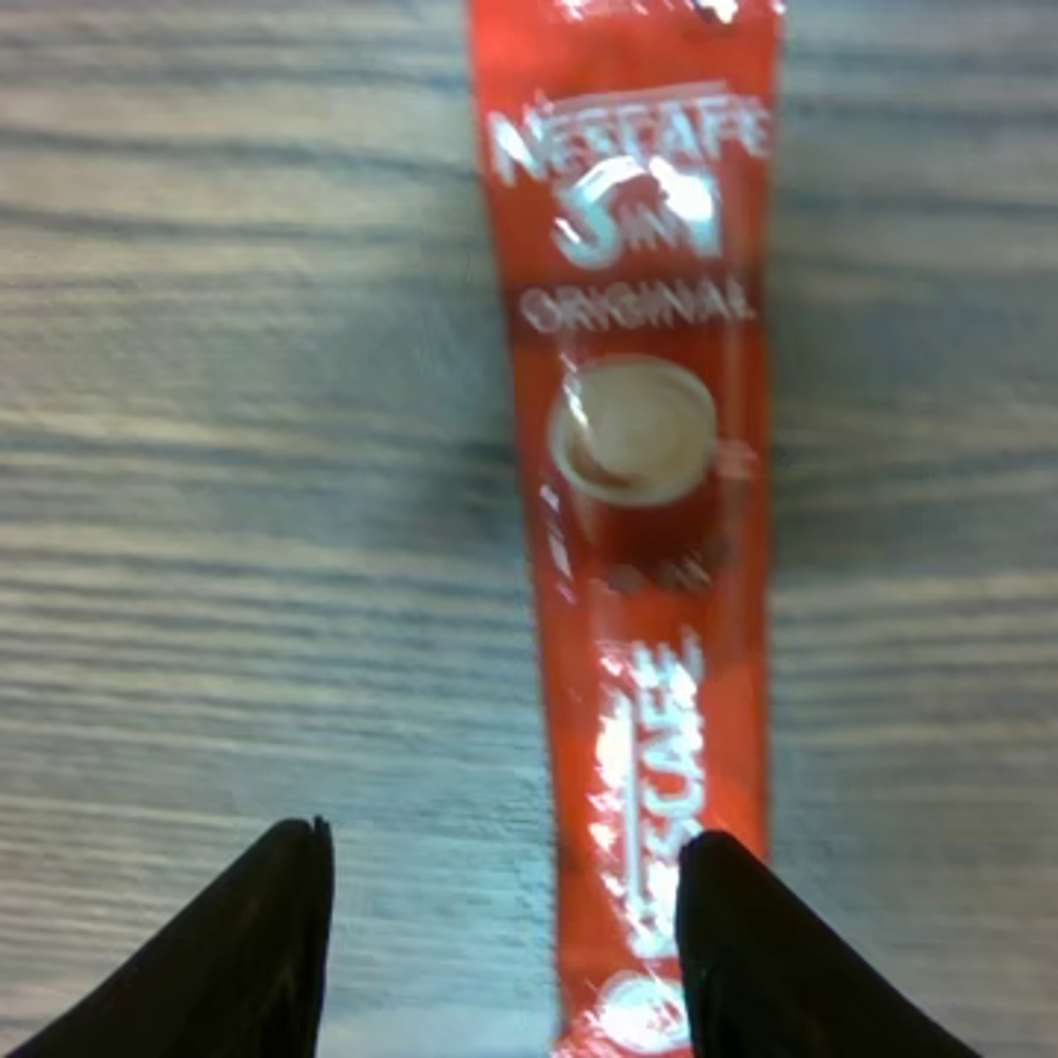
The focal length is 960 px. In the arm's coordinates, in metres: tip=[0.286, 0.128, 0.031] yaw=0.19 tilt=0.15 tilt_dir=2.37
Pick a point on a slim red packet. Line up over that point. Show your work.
Slim red packet: pixel (621, 83)
Going straight down, the gripper lands at: (530, 694)
Gap right in the picture ≈ 0.010 m
Gap up in the picture ≈ 0.078 m
Picture right, in the arm's axes = (cos(yaw), sin(yaw)) = (cos(0.19), sin(0.19)) = (0.982, 0.189)
Picture up, in the arm's axes = (-sin(yaw), cos(yaw)) = (-0.189, 0.982)
Move = gap right × picture right + gap up × picture up = 0.010 × (0.982, 0.189) + 0.078 × (-0.189, 0.982) = (-0.005, 0.078) m
New position = tip + move = (0.286, 0.128) + (-0.005, 0.078) = (0.281, 0.206) m
Distance to move = √((-0.005)² + 0.078²) = 0.078 m
Lined up before the move (within 0.02 m)? 0.078 ≥ 0.02, so no
